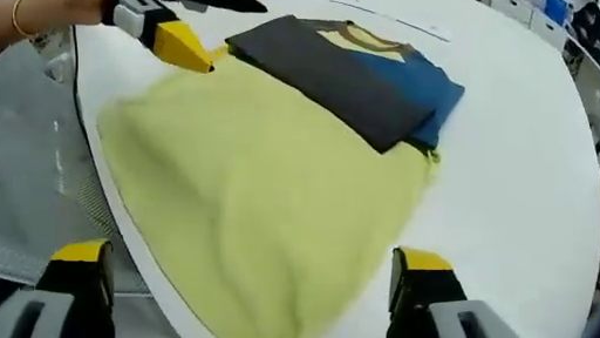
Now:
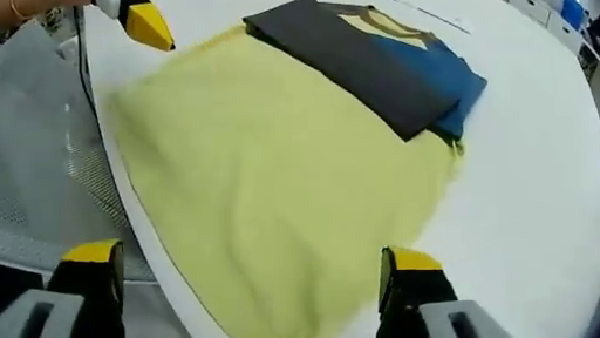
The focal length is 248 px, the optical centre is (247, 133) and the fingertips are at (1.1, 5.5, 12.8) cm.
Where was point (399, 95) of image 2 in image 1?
[374, 109]
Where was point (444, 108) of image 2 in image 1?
[420, 118]
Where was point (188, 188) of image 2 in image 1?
[177, 201]
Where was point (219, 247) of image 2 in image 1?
[208, 257]
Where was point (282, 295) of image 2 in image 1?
[268, 299]
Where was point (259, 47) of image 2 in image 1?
[240, 66]
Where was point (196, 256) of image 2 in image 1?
[185, 266]
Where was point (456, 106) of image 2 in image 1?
[432, 115]
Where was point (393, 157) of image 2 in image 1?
[368, 169]
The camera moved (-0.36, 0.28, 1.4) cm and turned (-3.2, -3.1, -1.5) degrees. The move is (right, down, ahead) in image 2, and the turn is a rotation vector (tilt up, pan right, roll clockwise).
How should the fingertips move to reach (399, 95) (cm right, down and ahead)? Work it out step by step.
In image 1: (374, 109)
Lens distortion: too large to triangulate
Estimated depth ≈ 21.7 cm
Right of the camera ≈ 15.4 cm
Down from the camera ≈ -3.9 cm
From the fingertips = (right, down, depth) - fingertips = (15.4, -3.9, 21.7) - (1.1, 5.5, 12.8) = (14.3, -9.4, 8.9) cm
If I closed now, would that point be between the fingertips? no
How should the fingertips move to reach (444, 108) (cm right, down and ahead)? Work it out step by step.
In image 1: (420, 118)
Lens distortion: too large to triangulate
Estimated depth ≈ 18.8 cm
Right of the camera ≈ 19.5 cm
Down from the camera ≈ -2.5 cm
From the fingertips = (right, down, depth) - fingertips = (19.5, -2.5, 18.8) - (1.1, 5.5, 12.8) = (18.4, -8.0, 6.0) cm
If I closed now, would that point be between the fingertips? no
